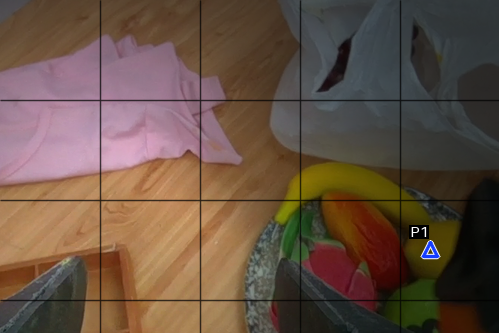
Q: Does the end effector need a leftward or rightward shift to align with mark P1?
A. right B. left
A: A
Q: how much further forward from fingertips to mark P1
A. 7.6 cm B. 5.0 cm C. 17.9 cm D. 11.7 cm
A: C
